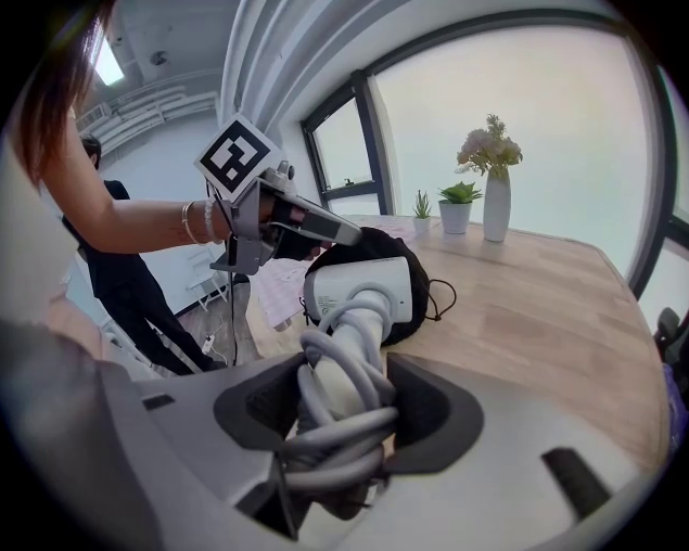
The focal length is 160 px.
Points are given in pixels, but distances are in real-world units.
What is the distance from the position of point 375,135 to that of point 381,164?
0.219 metres

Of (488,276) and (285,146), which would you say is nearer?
(488,276)

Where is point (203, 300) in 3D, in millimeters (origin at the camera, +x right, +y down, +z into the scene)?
(-2117, 385, 2015)

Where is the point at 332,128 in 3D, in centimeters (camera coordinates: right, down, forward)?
(-12.1, -139.4, 124.0)

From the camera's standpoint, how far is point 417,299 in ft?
0.635

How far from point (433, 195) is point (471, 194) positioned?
2.275 feet

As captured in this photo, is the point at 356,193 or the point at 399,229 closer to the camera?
the point at 399,229

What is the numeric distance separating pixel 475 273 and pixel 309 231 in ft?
1.064

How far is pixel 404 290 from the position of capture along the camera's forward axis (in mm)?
131

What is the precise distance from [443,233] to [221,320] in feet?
7.245

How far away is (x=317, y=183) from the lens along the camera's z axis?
177.4 cm

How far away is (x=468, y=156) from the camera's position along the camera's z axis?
313 millimetres

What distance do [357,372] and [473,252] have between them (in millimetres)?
429

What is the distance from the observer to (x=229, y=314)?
1713mm

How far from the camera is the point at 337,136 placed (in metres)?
1.251

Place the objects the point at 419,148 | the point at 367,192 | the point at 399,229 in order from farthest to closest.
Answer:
the point at 367,192 > the point at 419,148 > the point at 399,229

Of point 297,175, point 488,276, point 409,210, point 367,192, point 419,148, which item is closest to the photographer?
point 488,276

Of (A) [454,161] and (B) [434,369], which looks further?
(A) [454,161]

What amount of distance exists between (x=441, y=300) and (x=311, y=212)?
239 millimetres

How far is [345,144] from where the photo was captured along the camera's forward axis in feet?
4.113

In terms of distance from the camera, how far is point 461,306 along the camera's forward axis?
0.225 metres

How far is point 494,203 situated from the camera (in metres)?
0.316

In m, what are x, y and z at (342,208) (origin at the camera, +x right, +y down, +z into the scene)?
(-0.026, -0.745, 1.749)
